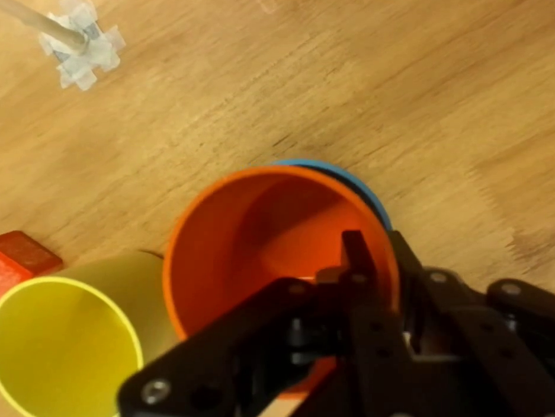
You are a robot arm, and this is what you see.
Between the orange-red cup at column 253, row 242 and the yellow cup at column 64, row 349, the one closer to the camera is the orange-red cup.
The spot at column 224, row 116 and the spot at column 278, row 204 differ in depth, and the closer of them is the spot at column 278, row 204.
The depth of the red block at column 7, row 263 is 0.263 metres.
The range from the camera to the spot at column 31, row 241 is 0.287 metres.
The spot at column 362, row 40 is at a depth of 0.238 metres.
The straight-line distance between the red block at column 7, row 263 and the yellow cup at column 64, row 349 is 0.064 metres.
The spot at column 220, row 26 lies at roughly 0.249 metres from the camera.
